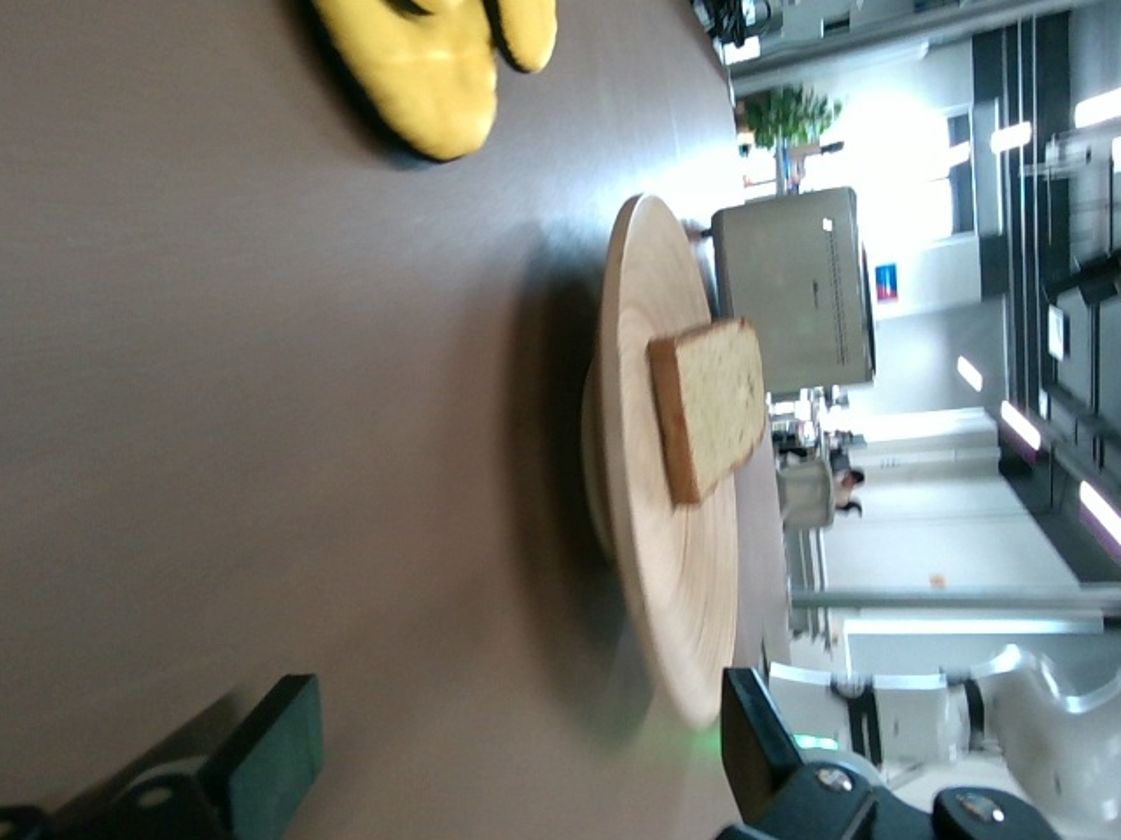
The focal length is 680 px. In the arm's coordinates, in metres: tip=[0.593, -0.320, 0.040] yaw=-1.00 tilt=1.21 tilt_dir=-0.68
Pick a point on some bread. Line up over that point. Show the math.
Bread: pixel (706, 368)
Going straight down, the gripper lands at: (363, 676)
Error right in the image ≈ 0.211 m
Error up in the image ≈ 0.138 m
Image right, in the arm's axes = (cos(yaw), sin(yaw)) = (cos(-1.00), sin(-1.00)) = (0.540, -0.841)
Image up, in the arm's axes = (-sin(yaw), cos(yaw)) = (0.841, 0.540)
Move = error right × image right + error up × image up = 0.211 × (0.540, -0.841) + 0.138 × (0.841, 0.540) = (0.230, -0.103) m
Goal = tip + move = (0.593, -0.320) + (0.230, -0.103) = (0.823, -0.423) m
Distance to move = √(0.230² + (-0.103)²) = 0.252 m
Lined up already (within 0.02 m)? 0.252 ≥ 0.02, so no
